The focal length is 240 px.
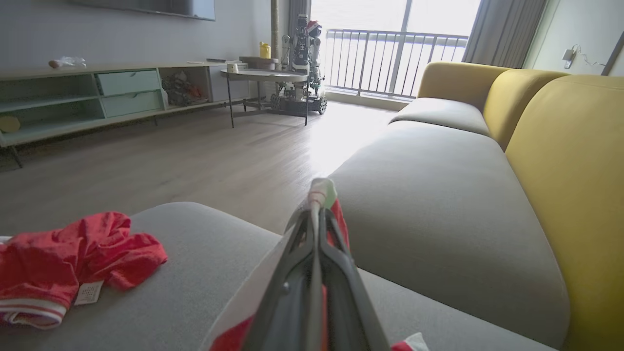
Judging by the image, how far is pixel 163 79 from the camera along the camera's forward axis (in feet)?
7.086

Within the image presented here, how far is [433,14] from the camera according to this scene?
296.4cm

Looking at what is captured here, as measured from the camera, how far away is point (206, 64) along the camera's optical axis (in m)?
2.164

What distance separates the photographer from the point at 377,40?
11.071 feet

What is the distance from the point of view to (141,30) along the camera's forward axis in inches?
76.87

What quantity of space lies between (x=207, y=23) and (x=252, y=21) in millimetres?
689

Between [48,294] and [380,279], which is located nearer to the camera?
[48,294]

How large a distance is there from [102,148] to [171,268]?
73.70 inches

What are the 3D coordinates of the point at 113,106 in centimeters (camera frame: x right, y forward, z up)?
(-139.8, 164.2, 62.4)

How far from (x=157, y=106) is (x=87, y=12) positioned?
761mm

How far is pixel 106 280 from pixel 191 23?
2.842m

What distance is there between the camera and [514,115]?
1211 mm

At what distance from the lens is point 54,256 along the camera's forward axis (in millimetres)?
275

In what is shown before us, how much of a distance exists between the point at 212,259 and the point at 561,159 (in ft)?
2.955

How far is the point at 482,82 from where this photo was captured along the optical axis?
2.093 meters

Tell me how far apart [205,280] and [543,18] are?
11.675 feet

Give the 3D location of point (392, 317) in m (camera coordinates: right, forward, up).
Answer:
(0.096, 0.288, -0.148)

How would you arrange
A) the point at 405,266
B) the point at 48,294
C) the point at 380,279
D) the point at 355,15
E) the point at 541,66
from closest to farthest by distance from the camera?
the point at 48,294 → the point at 380,279 → the point at 405,266 → the point at 541,66 → the point at 355,15

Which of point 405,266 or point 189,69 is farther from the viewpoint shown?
point 189,69

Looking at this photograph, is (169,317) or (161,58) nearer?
(169,317)

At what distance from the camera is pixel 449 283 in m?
0.430

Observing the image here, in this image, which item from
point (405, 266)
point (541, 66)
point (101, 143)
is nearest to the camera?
point (405, 266)

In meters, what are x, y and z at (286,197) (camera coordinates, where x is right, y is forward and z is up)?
(-0.135, 1.245, -0.015)
